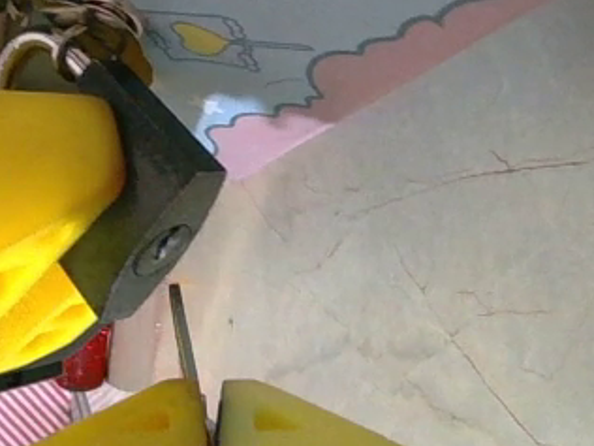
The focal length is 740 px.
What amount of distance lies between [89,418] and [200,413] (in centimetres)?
1.2

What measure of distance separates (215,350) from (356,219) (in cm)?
13.3

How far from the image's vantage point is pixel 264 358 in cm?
26.8

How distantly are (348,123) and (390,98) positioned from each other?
0.02m

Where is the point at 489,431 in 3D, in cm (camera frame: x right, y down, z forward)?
(3.7, 4.1, 15.7)

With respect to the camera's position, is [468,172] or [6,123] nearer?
[6,123]

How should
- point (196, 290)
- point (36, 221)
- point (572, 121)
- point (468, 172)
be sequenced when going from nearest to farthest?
point (36, 221) < point (572, 121) < point (468, 172) < point (196, 290)

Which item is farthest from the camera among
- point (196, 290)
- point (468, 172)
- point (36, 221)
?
point (196, 290)

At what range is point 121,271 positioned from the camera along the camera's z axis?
111mm

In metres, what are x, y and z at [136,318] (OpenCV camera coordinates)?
(-0.104, 0.061, 0.477)

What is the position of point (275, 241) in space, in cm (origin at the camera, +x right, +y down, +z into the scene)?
(-0.8, 0.6, 26.4)

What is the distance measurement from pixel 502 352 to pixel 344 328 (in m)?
0.07

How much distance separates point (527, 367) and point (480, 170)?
0.04m

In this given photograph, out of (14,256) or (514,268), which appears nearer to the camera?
(14,256)

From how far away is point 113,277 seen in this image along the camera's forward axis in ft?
0.37

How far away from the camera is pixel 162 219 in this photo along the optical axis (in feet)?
0.35

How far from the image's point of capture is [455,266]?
0.17m

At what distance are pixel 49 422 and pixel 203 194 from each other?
701 millimetres

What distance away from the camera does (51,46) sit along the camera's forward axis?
114 millimetres

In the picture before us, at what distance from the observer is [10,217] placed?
0.334ft

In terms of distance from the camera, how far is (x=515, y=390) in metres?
0.15

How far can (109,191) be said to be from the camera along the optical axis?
0.11 meters

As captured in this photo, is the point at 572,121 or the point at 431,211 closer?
the point at 572,121
